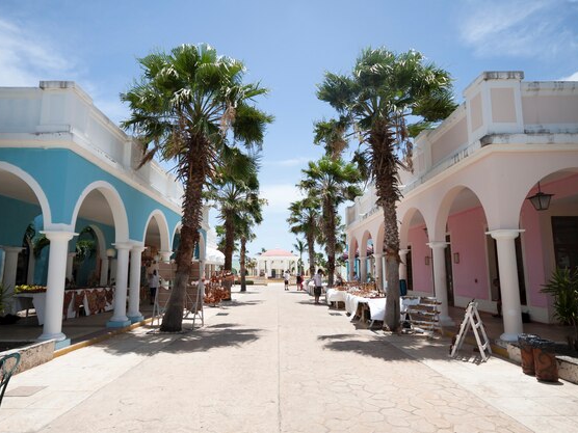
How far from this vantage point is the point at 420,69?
10.1 meters

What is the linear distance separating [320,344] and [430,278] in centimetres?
1145

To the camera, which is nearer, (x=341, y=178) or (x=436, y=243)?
(x=436, y=243)

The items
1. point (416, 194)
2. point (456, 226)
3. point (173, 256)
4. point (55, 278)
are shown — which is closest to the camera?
point (55, 278)

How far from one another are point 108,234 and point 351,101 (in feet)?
48.0

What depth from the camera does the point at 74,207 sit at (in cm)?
832

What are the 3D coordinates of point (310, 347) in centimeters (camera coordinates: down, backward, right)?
(292, -853, 47)

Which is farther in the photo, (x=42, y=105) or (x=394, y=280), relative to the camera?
(x=394, y=280)

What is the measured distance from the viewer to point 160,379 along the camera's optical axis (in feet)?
19.9

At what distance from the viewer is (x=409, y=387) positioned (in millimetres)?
5610

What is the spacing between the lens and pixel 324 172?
22.6 m

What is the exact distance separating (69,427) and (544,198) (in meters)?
10.1

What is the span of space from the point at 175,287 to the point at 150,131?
4600mm

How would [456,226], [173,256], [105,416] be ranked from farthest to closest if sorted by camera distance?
[173,256] → [456,226] → [105,416]

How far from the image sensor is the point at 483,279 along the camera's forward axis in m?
14.3

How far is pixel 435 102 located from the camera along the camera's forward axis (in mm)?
11023

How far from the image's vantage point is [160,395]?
17.5 ft

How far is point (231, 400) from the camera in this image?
5.10 metres

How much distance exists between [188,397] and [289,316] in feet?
30.8

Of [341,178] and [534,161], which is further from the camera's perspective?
[341,178]

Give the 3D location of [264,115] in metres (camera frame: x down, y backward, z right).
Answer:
(-3.04, -11.55, -0.74)

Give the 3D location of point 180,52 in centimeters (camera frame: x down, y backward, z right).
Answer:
(-445, -1034, -294)

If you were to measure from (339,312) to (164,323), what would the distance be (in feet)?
25.4
